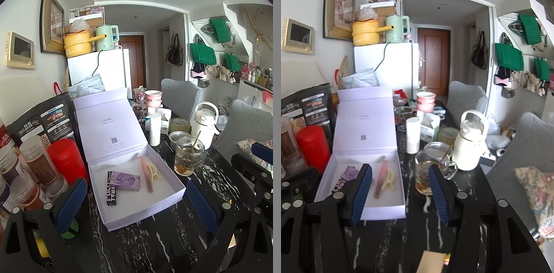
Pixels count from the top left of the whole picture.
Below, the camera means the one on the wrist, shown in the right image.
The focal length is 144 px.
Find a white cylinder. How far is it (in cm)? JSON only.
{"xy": [412, 135], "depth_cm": 50.2}
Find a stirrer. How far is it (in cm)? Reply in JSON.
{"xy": [445, 154], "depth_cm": 35.3}
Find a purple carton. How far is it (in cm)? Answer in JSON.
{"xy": [349, 173], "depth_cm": 39.2}
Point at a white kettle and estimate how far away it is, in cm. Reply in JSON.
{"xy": [469, 142], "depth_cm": 38.6}
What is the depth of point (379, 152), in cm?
47.0
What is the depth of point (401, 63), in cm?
102.2
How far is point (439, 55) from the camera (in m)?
3.45
